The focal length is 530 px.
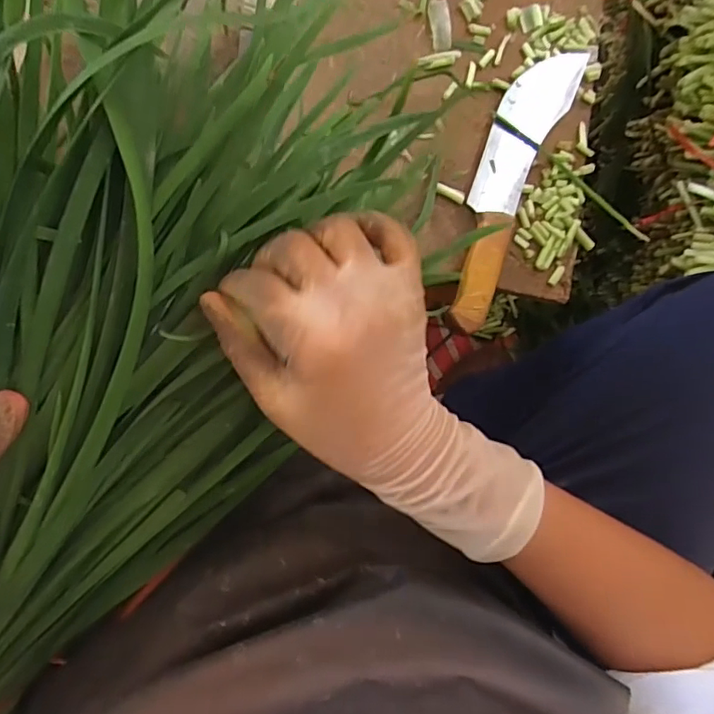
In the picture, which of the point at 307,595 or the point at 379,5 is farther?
the point at 379,5

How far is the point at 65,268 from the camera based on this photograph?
0.221 meters

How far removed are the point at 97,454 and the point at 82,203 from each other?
11.1 centimetres

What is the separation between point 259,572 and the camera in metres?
0.290

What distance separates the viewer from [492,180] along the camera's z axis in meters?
0.494

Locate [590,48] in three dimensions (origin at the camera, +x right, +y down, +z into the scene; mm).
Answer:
(228, -301, 518)

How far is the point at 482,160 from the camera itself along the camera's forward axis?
0.499 m

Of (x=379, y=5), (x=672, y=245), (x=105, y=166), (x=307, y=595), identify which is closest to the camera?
(x=105, y=166)

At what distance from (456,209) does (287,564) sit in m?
0.351

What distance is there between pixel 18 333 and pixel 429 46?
453mm

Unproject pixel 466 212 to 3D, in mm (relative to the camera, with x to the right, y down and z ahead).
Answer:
(102, -136, 496)

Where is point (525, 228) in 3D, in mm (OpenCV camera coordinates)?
(160, -122, 506)

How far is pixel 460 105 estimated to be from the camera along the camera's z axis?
504mm

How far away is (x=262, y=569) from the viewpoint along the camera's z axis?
0.292 meters

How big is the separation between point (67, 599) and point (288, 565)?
0.109 meters

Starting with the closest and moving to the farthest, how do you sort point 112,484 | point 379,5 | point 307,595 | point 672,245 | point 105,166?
point 105,166 < point 112,484 < point 307,595 < point 379,5 < point 672,245

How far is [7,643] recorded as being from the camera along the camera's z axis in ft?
0.823

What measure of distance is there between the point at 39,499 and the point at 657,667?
12.52 inches

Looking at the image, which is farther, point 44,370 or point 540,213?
point 540,213

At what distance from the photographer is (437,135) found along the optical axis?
0.497 metres

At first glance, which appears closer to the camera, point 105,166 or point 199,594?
point 105,166

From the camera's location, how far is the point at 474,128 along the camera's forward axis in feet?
1.651

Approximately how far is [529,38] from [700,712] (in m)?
0.546
